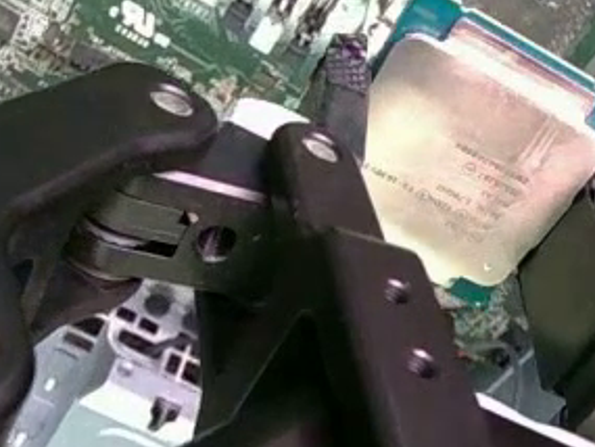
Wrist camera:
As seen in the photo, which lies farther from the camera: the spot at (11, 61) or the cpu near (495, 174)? spot at (11, 61)
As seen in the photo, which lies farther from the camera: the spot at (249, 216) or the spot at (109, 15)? spot at (109, 15)
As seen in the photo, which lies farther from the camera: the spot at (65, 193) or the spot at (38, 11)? spot at (38, 11)
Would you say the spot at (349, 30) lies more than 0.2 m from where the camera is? yes
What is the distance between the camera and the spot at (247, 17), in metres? 0.250
